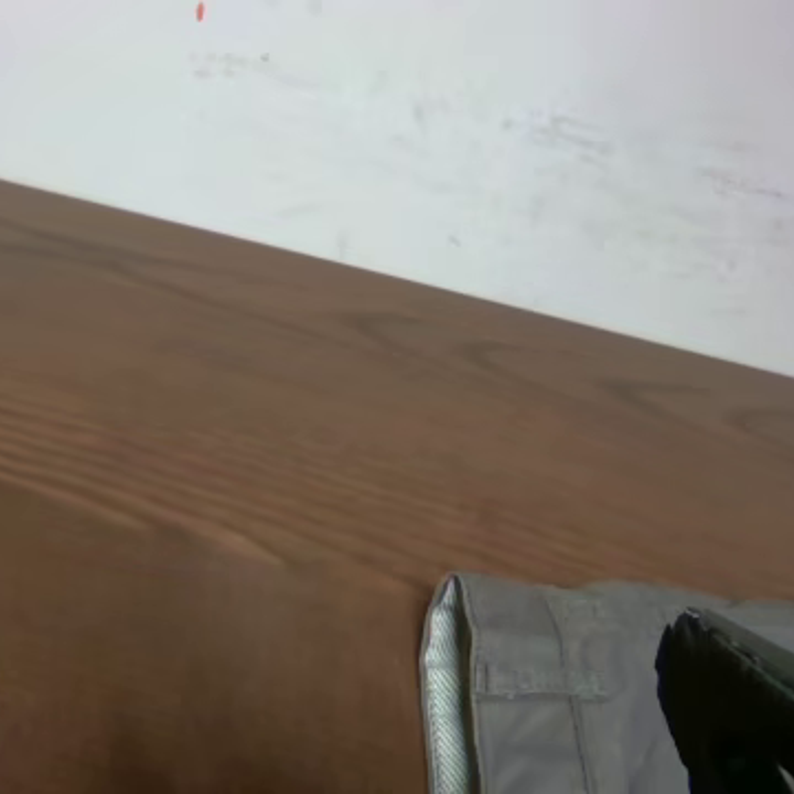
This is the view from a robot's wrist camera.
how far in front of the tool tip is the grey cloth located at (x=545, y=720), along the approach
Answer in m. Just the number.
0.12
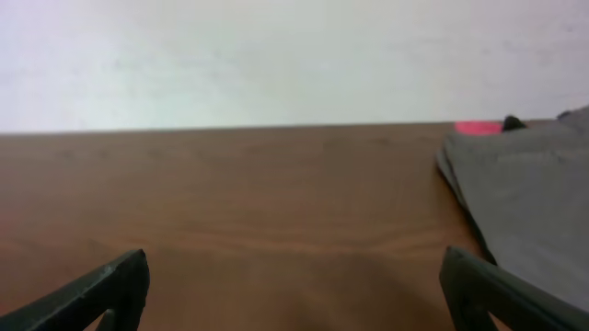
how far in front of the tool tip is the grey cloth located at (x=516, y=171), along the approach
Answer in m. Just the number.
0.25
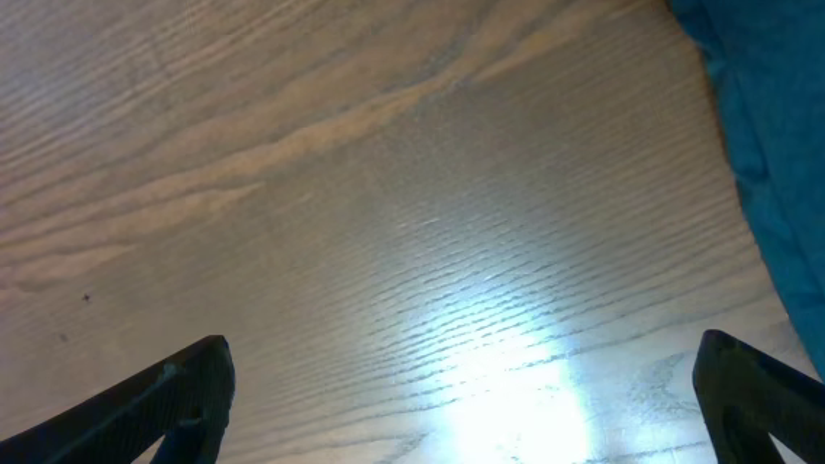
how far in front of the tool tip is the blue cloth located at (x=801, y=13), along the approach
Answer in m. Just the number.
0.16
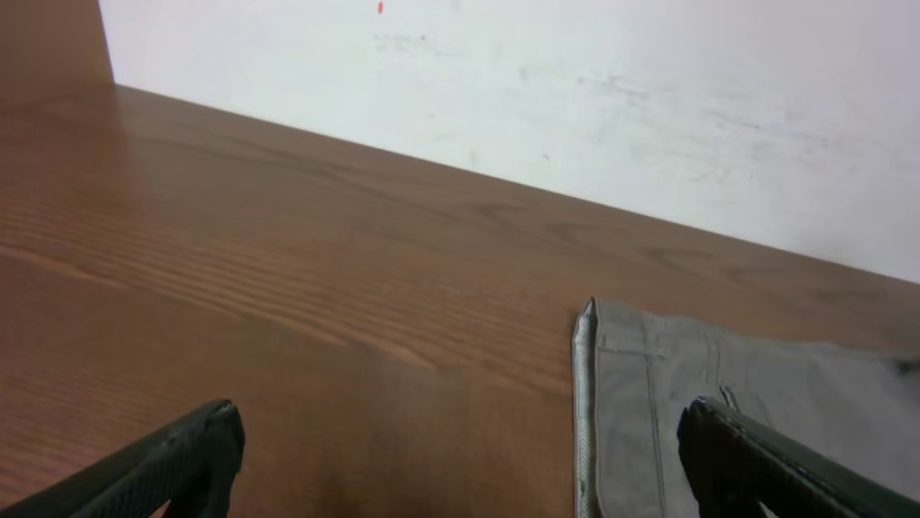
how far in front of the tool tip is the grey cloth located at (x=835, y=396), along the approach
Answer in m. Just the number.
0.21
